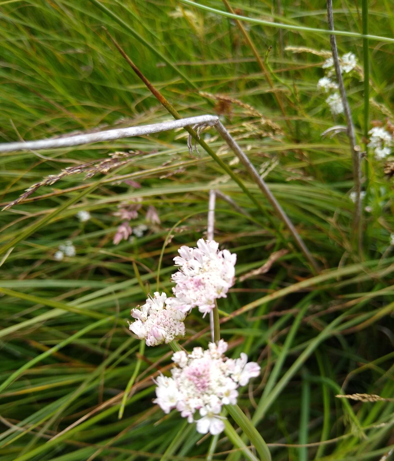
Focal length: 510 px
real distance the flower bud cluster at pixel 204,384 to the wispy dried floret at pixel 77,170 ... 7 cm
the wispy dried floret at pixel 77,170 camera depth ... 15 cm
camera range to the flower bud cluster at pixel 204,384 ... 11 cm
the hollow pale stem at pixel 216,324 observed depth ... 12 cm
farther from viewpoint the point at 356,234 vs the point at 215,289 ... The point at 356,234
range to the point at 229,270 ... 12 cm
